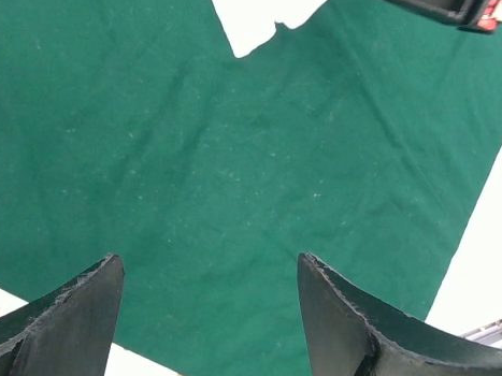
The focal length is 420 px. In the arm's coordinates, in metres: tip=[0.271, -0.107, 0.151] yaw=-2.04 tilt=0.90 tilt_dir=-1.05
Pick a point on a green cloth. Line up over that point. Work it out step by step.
Green cloth: at (74, 116)
Going straight down, the gripper lands at: (90, 206)
Gap right in the picture ≈ -0.008 m
Gap up in the picture ≈ 0.055 m
Picture right, in the arm's axes = (cos(yaw), sin(yaw)) = (cos(-2.04), sin(-2.04)) = (-0.452, -0.892)
Picture up, in the arm's axes = (-sin(yaw), cos(yaw)) = (0.892, -0.452)
Move = gap right × picture right + gap up × picture up = -0.008 × (-0.452, -0.892) + 0.055 × (0.892, -0.452) = (0.053, -0.018) m
Goal = tip + move = (0.271, -0.107) + (0.053, -0.018) = (0.324, -0.125) m
Length of the move = √(0.053² + (-0.018)²) = 0.056 m
Lined up already (within 0.02 m)? 0.056 ≥ 0.02, so no
